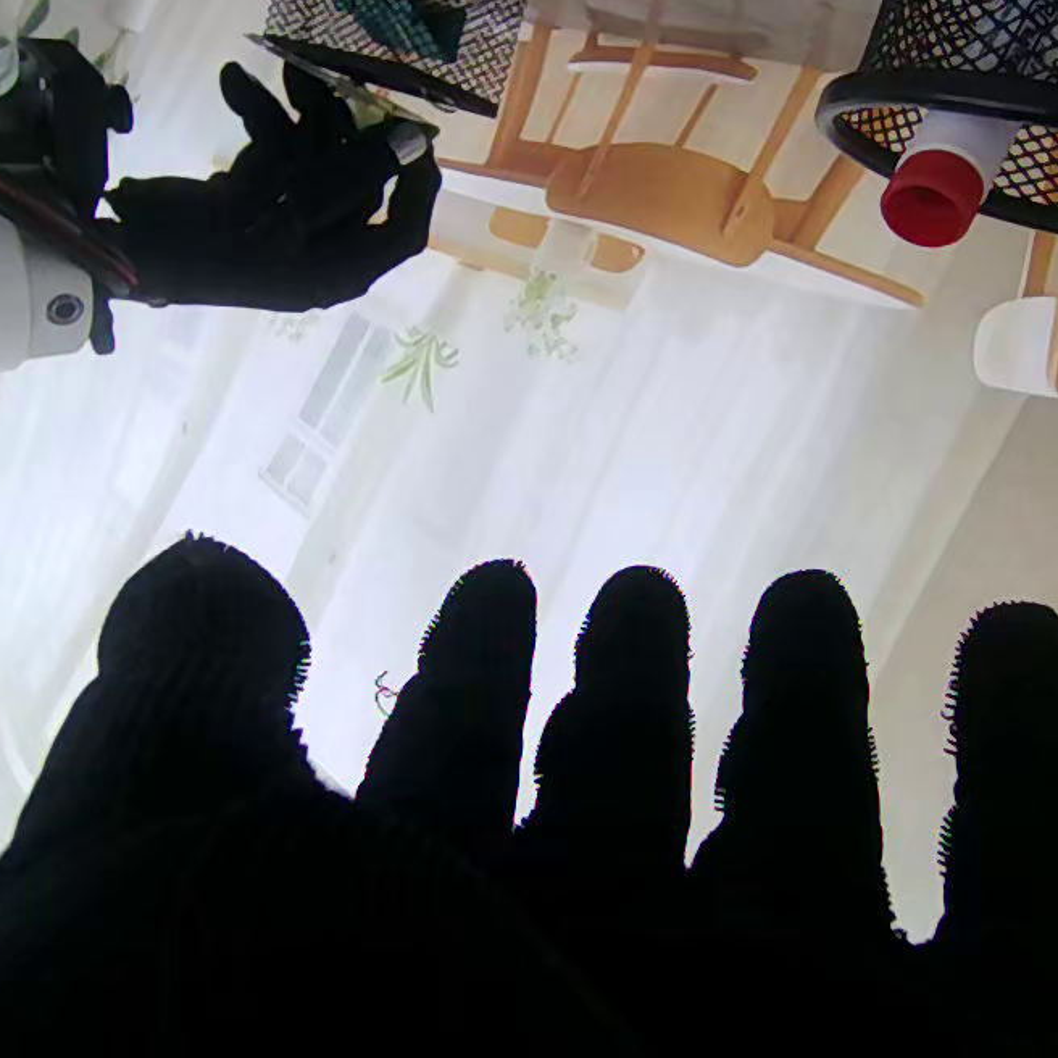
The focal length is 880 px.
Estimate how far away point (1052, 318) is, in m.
0.417
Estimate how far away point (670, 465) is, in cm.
50.0
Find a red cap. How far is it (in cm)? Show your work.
Pixel: (931, 205)
Edge pixels: (893, 177), (973, 218)
Size in the image = √((973 - 893)² + (218 - 177)²) = 90 px
Actual size ≈ 1.4 cm
Distance = focal length × actual size / size in the image = 880 × 1.4 / 90 = 13.7 cm
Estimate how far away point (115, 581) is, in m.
0.791
